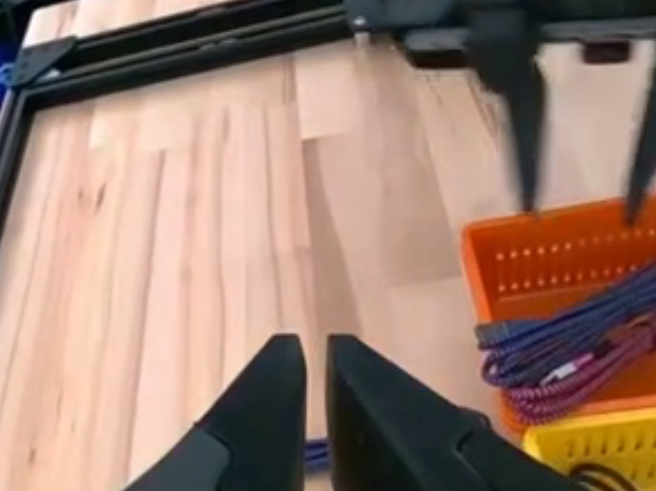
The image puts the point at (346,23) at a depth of 632mm.
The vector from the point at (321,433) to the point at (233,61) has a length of 366mm.
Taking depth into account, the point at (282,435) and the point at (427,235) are 420mm apart.
